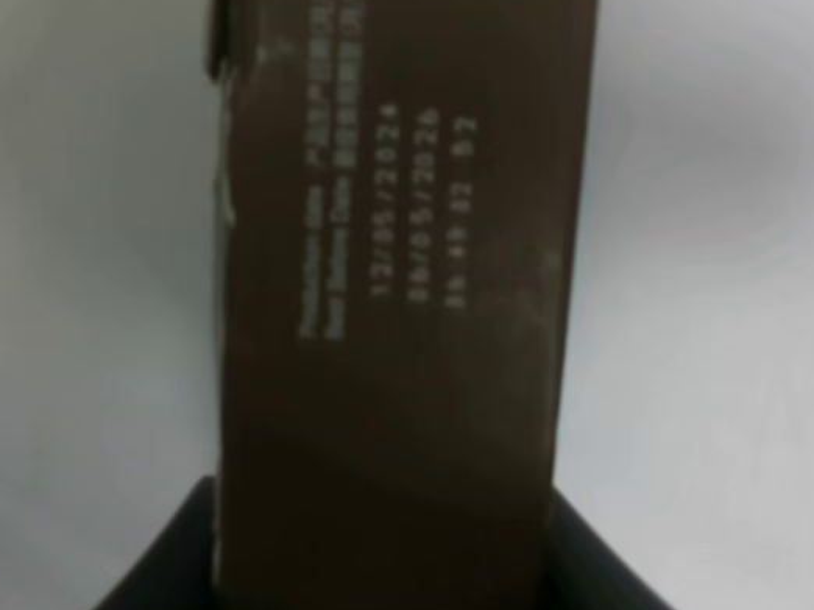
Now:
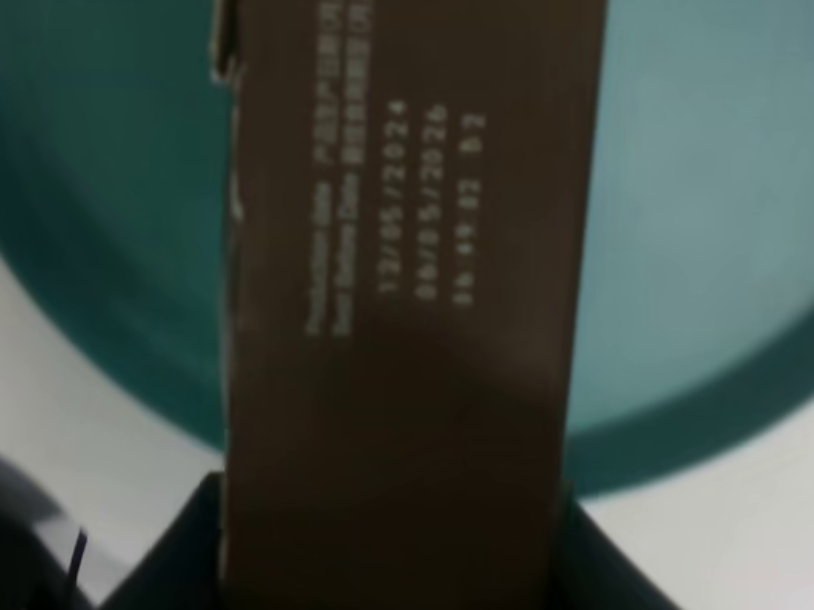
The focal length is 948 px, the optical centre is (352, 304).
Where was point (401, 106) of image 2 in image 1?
moved
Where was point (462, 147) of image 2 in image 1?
moved
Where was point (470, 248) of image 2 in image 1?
moved
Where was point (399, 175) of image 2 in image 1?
moved
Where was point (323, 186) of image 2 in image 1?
moved
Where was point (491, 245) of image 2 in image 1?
moved
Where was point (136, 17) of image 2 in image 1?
out of view
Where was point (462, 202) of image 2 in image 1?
moved
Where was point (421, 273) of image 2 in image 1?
moved
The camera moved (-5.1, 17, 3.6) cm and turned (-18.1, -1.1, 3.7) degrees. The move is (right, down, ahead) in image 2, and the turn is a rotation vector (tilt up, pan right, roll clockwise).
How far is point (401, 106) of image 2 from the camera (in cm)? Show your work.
Match in image 1: it moved, so can't triangulate
Estimated depth ≈ 8.4 cm
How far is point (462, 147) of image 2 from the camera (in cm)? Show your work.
Match in image 1: it moved, so can't triangulate
Estimated depth ≈ 8.5 cm
